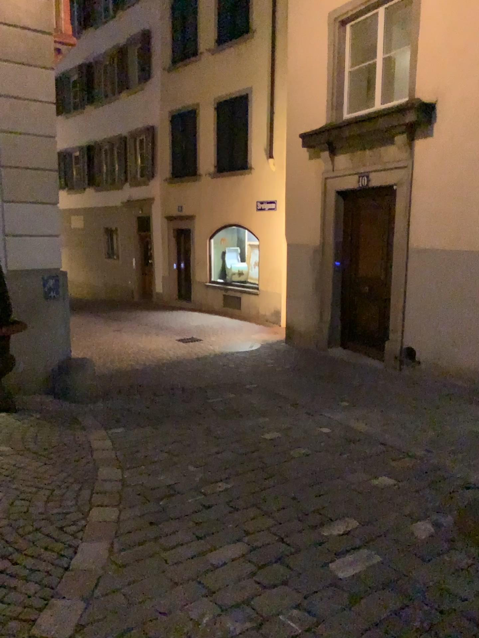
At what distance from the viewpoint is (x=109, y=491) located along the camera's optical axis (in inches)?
125

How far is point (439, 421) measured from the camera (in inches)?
178

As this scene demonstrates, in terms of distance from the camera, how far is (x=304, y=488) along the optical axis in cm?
322

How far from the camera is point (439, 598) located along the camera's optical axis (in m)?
2.15

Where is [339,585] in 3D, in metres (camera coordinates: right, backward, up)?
(0.42, -2.23, -1.15)

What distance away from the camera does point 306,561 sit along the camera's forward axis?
242 cm

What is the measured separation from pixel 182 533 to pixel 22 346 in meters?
2.80

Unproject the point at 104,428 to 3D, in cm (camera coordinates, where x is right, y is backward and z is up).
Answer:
(-110, -437, -96)

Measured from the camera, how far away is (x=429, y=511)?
2928 millimetres

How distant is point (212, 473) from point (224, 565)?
3.60ft

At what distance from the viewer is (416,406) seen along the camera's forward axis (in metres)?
4.95

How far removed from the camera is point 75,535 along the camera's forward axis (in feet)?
8.61

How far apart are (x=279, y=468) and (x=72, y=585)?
1.65 m

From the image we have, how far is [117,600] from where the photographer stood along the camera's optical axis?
214cm

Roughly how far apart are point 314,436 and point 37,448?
2075 mm

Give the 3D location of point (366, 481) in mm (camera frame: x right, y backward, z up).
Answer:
(806, -3330, -1064)
